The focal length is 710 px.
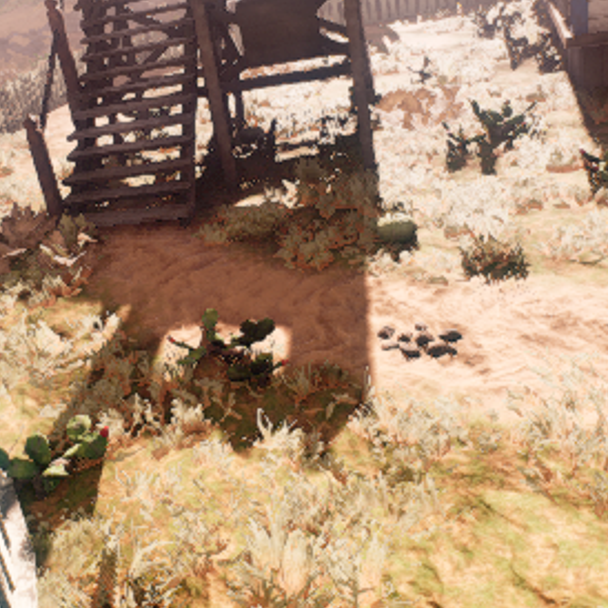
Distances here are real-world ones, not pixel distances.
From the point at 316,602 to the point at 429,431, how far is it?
126 centimetres

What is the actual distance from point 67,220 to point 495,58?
8.63 metres

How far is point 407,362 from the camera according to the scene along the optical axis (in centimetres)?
509

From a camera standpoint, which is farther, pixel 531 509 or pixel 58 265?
pixel 58 265

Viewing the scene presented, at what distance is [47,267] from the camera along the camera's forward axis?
6810 mm

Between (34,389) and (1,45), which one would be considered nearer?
(34,389)

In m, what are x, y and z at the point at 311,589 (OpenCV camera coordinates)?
(0.00, 1.26, 3.50)

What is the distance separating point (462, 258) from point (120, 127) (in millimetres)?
4343

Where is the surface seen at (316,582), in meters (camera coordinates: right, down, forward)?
(0.02, 1.27, 3.62)

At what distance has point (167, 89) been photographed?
15349 millimetres

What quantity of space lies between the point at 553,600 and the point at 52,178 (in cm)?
629

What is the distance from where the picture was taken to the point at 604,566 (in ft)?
11.7

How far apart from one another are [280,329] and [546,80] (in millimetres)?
6951

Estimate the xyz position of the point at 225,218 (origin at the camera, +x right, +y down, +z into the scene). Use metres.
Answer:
(-0.89, -0.97, 7.72)

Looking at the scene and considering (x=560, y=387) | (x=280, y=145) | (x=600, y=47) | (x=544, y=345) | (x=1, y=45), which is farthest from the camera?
(x=1, y=45)

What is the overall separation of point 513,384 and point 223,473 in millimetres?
1860

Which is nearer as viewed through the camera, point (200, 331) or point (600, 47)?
point (200, 331)

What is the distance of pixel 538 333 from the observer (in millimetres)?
5201

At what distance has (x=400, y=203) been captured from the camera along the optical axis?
7.07 m

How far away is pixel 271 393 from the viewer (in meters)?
4.91

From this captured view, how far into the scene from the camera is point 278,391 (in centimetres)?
493

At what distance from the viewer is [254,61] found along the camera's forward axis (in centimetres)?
899

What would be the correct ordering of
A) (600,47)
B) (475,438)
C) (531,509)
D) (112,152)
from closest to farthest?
(531,509)
(475,438)
(112,152)
(600,47)
